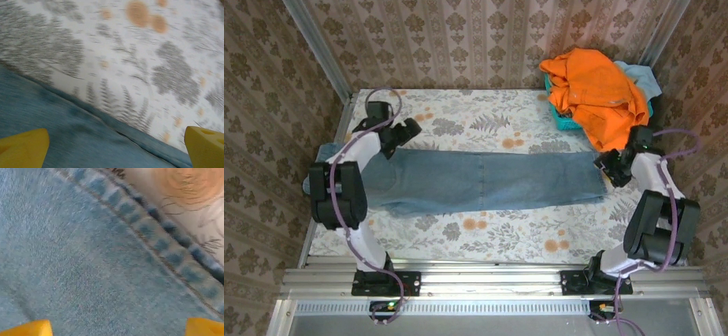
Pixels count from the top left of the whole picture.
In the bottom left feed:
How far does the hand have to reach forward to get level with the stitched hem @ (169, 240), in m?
0.054 m

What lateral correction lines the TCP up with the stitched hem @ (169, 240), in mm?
Right 27 mm

